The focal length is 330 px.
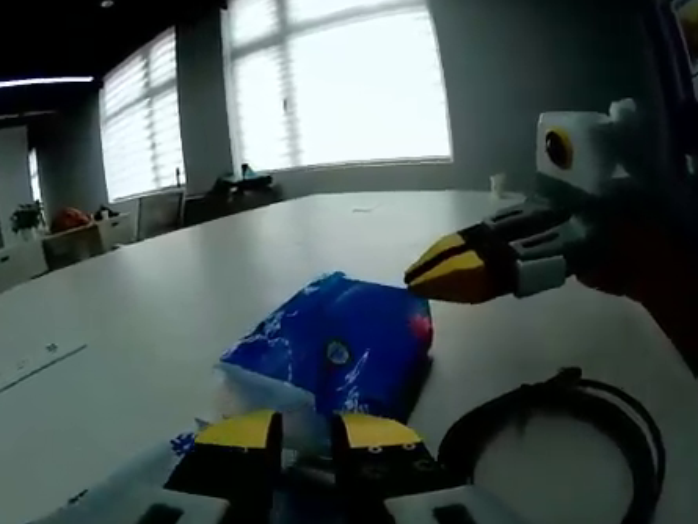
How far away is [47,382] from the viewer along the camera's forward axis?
0.629 feet

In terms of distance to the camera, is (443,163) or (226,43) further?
(226,43)

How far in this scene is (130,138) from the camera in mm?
3344

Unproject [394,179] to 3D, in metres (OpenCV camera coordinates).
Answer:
(0.324, -0.573, 2.262)

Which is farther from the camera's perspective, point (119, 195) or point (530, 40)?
point (119, 195)

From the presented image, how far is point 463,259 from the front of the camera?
19.8cm

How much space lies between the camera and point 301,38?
223.6 cm

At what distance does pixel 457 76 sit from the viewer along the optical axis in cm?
185.2

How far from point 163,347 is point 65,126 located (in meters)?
5.716

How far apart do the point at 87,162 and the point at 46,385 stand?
518.2 centimetres

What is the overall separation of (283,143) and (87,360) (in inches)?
102.74

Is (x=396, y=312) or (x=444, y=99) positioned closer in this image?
(x=396, y=312)

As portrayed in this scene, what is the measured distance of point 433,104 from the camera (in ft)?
6.664

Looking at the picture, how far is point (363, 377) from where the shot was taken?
0.539ft

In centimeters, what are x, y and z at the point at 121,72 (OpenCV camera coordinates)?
(-301.2, -258.1, 314.7)

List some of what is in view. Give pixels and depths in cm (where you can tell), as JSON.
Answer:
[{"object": "blue packet", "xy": [336, 347], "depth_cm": 17.4}, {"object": "white table", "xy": [116, 333], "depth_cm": 29.6}, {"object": "coiled black cable", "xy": [571, 466]}]

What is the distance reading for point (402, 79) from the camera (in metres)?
2.057

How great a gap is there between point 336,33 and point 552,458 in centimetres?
273.5
